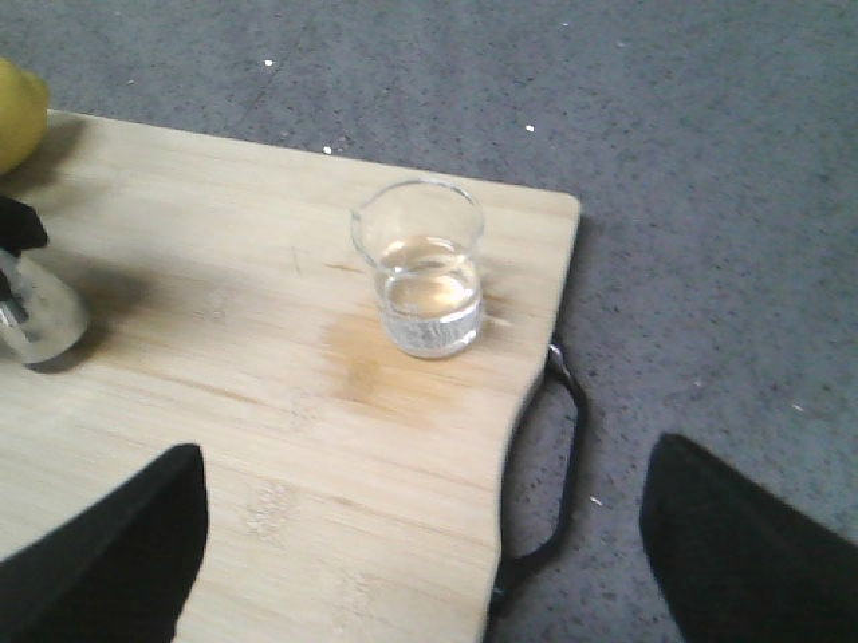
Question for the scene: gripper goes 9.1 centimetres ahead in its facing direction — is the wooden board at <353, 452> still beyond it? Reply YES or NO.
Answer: YES.
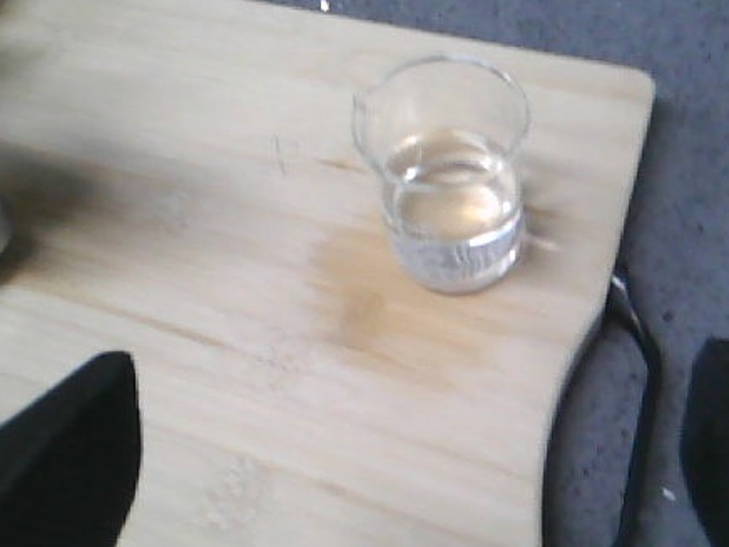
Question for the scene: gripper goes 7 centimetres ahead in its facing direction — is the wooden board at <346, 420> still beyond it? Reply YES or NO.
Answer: YES.
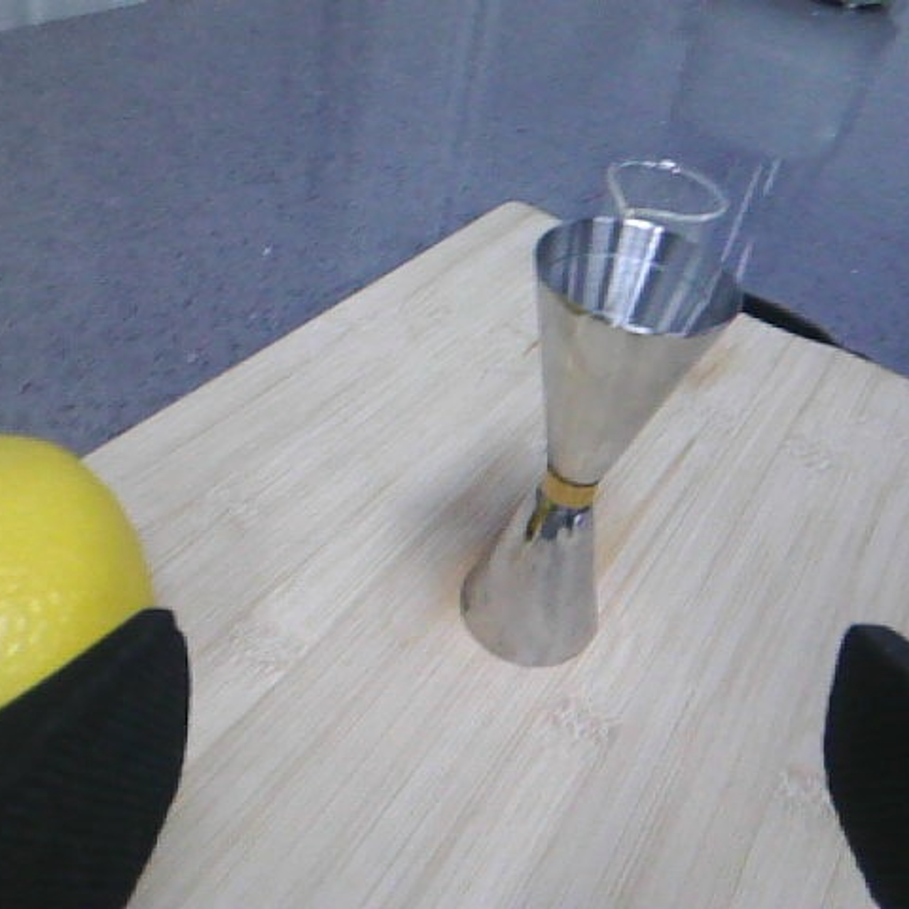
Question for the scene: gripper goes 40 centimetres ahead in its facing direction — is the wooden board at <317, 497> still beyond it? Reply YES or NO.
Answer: NO.
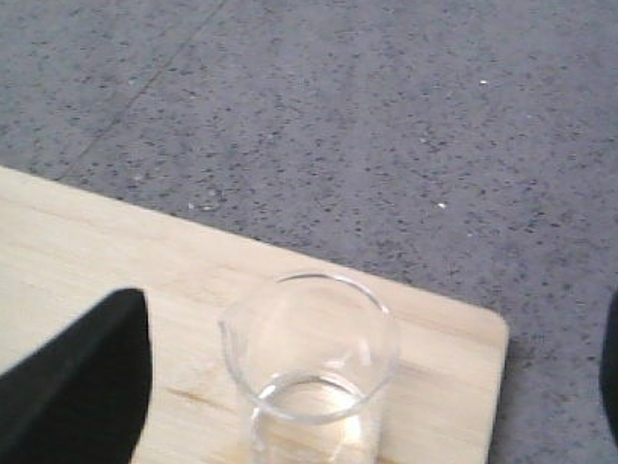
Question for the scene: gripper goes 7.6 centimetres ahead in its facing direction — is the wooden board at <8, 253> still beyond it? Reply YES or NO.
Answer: YES.
